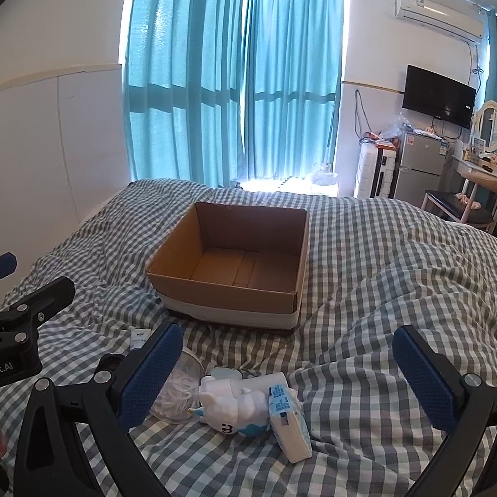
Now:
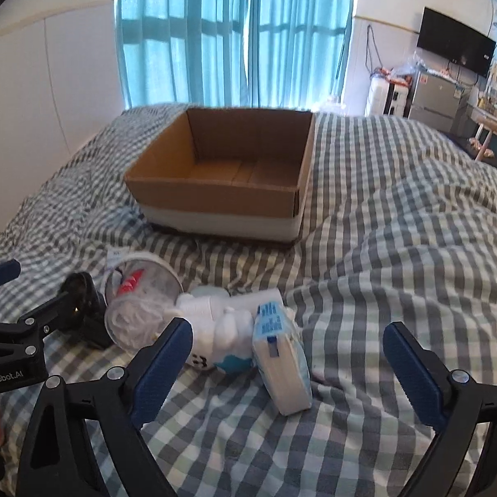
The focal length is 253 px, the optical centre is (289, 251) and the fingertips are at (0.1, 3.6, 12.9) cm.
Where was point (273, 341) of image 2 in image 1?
[284, 415]
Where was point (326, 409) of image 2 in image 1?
[322, 456]
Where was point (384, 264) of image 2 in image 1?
[366, 350]
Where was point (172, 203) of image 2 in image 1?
[189, 297]
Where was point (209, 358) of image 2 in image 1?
[235, 426]
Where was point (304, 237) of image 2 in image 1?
[302, 324]
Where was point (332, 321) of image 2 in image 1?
[325, 396]
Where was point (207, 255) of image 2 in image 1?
[220, 340]
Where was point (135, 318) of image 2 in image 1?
[168, 395]
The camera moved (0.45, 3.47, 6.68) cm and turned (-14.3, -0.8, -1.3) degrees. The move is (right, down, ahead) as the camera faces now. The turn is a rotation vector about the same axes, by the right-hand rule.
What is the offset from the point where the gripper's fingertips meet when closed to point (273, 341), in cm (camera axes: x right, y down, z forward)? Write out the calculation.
In image 1: (284, 415)
Lens distortion: noticeable, but triangulation still works here
Without the rotation = (284, 415) rotated by (14.3, 0.8, 1.3) degrees = (285, 336)
Parallax in x = 285 - 273 = 12 px
Pixels from centre = 285 - 289 = -4 px
Depth = (focal length · move right - pixels from centre · move ahead) / parallax = (253 · 0.45 - (-4) · 6.68) / 12 = (113.85 - (-26.72)) / 12 = 140.57 / 12 = 11.7 cm
Right of the camera ≈ -0.8 cm
Down from the camera ≈ 4.4 cm
From the fingertips = (right, down, depth) - fingertips = (-0.8, 4.4, 11.7) - (0.1, 3.6, 12.9) = (-0.9, 0.8, -1.2) cm
Between the fingers? yes
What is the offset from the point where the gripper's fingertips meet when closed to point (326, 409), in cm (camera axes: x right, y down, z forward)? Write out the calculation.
In image 1: (322, 456)
Lens distortion: too large to triangulate
Depth ≈ 12.0 cm
Right of the camera ≈ 2.1 cm
Down from the camera ≈ 8.8 cm
From the fingertips = (right, down, depth) - fingertips = (2.1, 8.8, 12.0) - (0.1, 3.6, 12.9) = (2.0, 5.2, -0.9) cm
Between the fingers? no
